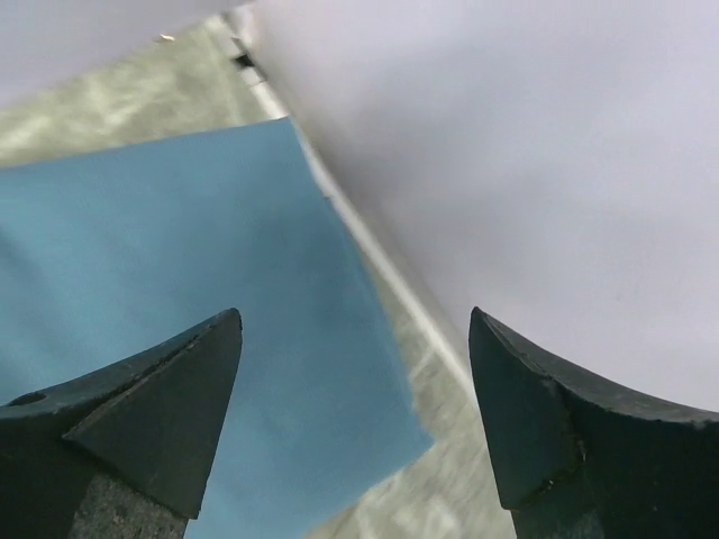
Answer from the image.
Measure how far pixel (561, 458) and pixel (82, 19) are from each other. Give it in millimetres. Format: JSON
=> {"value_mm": 226}
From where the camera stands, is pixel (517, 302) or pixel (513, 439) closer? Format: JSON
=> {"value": "pixel (513, 439)"}
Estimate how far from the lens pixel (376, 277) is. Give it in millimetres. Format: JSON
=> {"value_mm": 247}
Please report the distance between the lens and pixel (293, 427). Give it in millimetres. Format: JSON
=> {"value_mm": 196}
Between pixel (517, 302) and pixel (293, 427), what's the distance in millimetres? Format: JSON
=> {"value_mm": 132}
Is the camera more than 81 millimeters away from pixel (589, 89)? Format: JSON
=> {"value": true}
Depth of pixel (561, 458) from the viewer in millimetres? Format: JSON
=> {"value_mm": 76}
